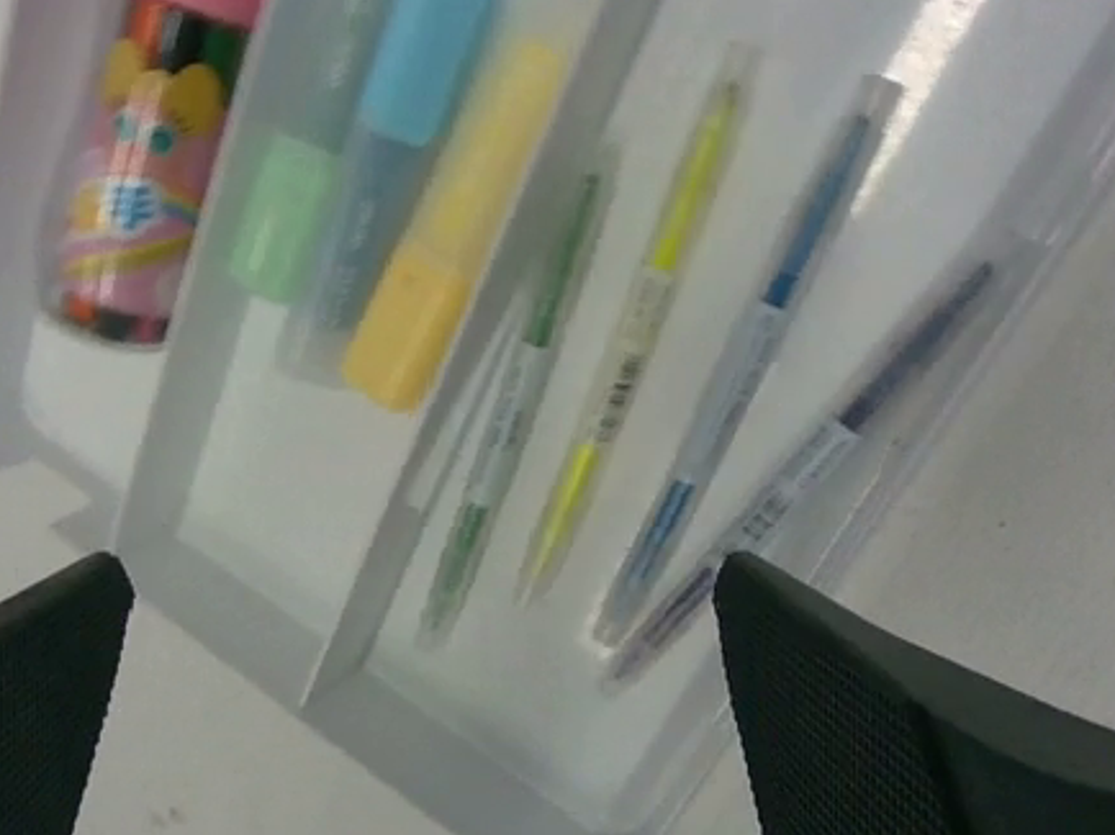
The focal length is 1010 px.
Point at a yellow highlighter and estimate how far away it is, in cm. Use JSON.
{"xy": [412, 317], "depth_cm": 26.4}
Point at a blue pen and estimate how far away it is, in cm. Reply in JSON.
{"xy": [818, 219], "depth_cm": 22.9}
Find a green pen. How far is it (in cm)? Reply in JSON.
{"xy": [527, 368], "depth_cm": 26.8}
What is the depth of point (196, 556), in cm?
33.5
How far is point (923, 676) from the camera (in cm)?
9.8
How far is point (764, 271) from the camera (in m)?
0.237
